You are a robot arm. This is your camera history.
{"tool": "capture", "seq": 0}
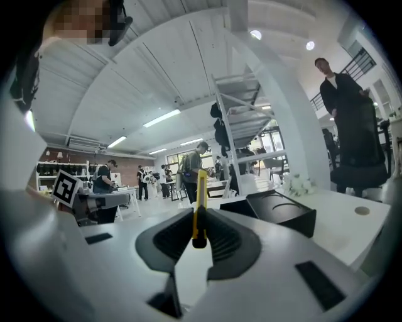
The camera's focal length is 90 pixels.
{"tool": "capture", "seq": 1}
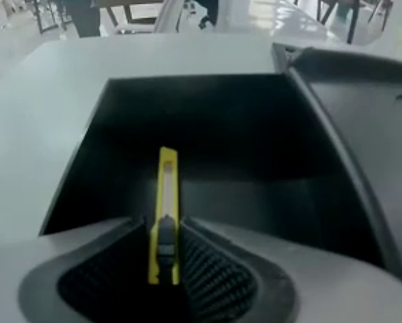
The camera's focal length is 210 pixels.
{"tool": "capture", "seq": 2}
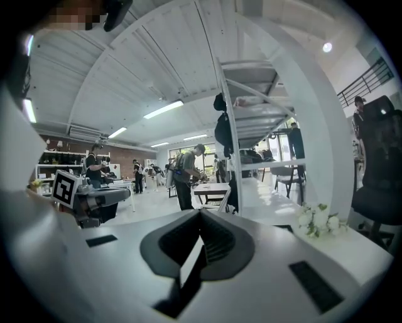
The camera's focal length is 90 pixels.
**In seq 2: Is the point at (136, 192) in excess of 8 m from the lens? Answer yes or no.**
no

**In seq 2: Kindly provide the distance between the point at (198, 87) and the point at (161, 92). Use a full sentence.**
The segment joining the point at (198, 87) and the point at (161, 92) has a length of 0.92 m.

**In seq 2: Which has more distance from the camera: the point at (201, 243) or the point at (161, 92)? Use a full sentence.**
For the point at (161, 92) versus the point at (201, 243), the deeper object is the point at (161, 92).

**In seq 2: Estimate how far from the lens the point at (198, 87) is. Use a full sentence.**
From the lens, the point at (198, 87) is about 1.95 m away.

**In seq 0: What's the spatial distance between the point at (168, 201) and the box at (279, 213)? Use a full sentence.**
The distance separating the point at (168, 201) and the box at (279, 213) is roughly 3.89 m.

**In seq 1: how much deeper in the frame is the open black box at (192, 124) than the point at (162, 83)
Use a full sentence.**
Relative to the point at (162, 83), the open black box at (192, 124) is further back by 0.03 m.

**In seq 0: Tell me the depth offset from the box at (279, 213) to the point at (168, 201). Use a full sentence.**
The distance from the camera to the point at (168, 201) minus the distance to the box at (279, 213) comes out to 3.26 m.

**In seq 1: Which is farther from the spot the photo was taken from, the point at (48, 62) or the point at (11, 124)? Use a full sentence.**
Between the point at (48, 62) and the point at (11, 124), the object deeper in the scene is the point at (48, 62).

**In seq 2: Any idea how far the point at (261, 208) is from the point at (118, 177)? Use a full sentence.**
The 3D distance between the point at (261, 208) and the point at (118, 177) comes to 5.01 m.

